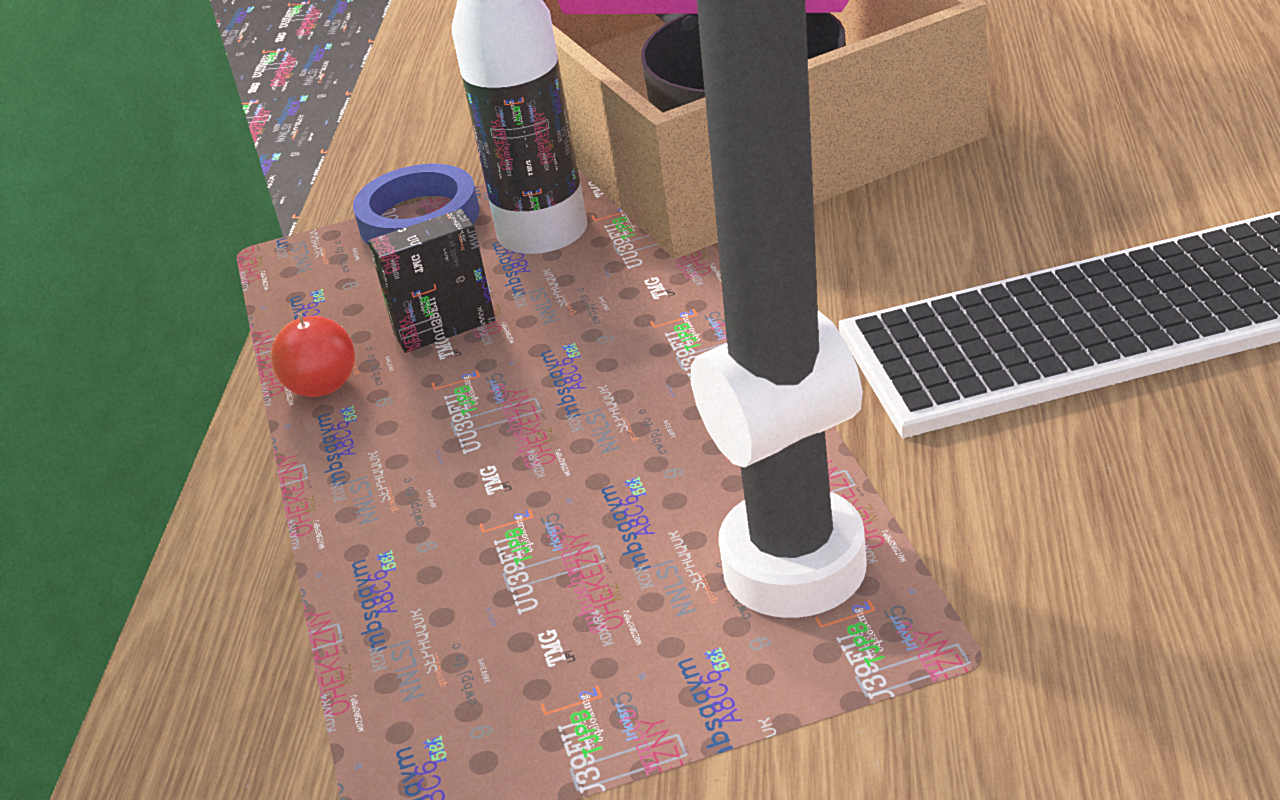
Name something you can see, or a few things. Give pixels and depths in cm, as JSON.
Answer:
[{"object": "keyboard", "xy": [1072, 326], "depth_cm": 114.8}]

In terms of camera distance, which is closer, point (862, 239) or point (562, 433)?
point (562, 433)

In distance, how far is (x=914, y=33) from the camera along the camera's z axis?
1309 millimetres

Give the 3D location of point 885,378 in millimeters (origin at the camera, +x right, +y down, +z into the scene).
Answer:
(168, -15, 1135)

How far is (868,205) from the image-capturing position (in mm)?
1339

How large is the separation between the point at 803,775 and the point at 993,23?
0.902 metres

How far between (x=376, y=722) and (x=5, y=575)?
72.9cm

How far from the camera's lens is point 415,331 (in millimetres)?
1253

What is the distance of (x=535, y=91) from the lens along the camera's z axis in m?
1.266

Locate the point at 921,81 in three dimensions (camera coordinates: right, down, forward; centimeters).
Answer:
(22.6, -25.6, 133.6)

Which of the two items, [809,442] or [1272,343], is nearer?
[809,442]

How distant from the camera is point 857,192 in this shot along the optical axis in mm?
1357

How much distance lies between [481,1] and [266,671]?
52.0 centimetres

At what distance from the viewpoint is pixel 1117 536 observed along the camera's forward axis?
3.298ft

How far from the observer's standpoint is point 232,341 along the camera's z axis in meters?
2.146

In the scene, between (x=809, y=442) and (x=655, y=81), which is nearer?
(x=809, y=442)

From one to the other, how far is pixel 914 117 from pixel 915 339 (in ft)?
0.886

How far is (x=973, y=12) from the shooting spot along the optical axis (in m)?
1.325
